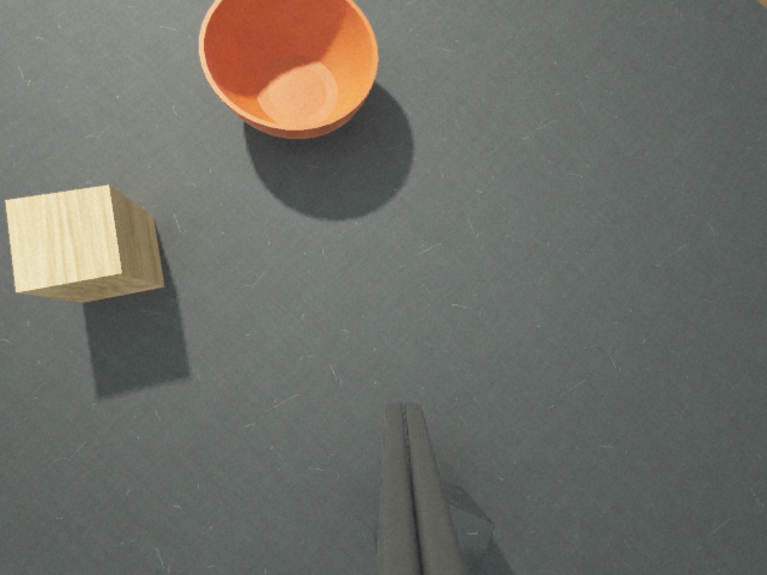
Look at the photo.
Does the cube at <83, 246> appear on the left or right relative to the tool tip?
Answer: left
Does the bowl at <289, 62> appear on the left or right relative to the tool tip?
Answer: left
Does the surface at <168, 543> appear on the left or right relative to the tool tip?
Answer: left
Does the surface at <652, 231> appear on the left or right relative to the tool tip?
Answer: right
Does the surface at <696, 138> appear on the left or right relative to the tool tip?
Answer: right
Along the approach direction, how far is the cube at <83, 246> past the fingertips in inches? Number only.
Answer: 2.5
